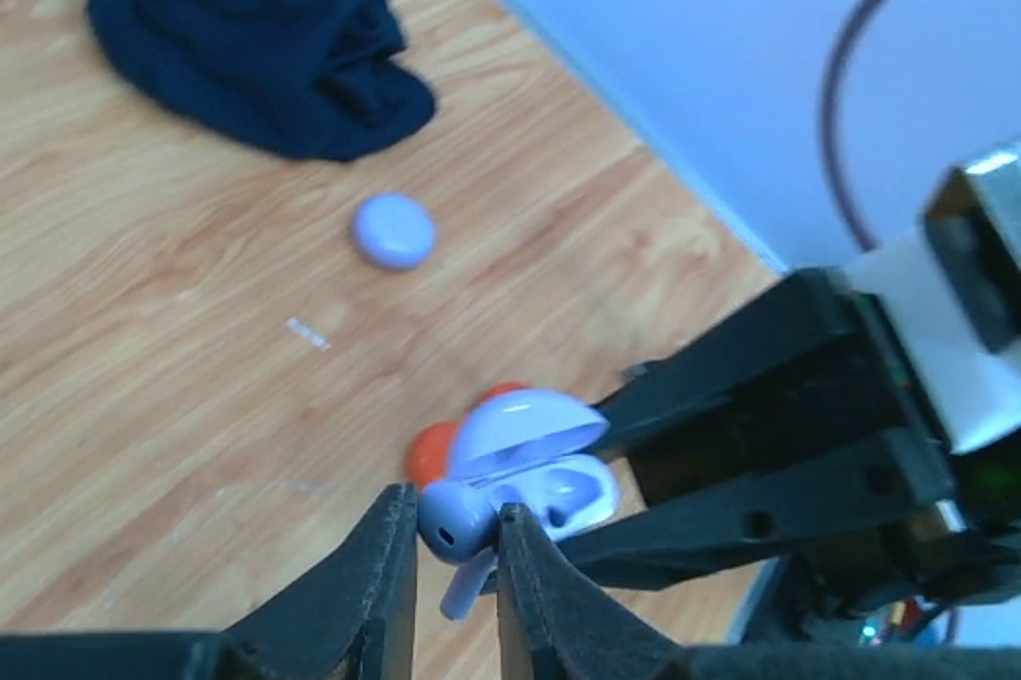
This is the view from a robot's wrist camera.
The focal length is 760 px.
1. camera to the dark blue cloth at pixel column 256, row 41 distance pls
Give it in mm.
Estimated at 421 mm.
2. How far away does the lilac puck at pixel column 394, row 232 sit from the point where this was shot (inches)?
Maybe 17.8 in.
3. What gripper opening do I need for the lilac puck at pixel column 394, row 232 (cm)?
Looks like 5.0 cm.
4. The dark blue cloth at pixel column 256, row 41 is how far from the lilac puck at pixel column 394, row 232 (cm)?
~12.9 cm
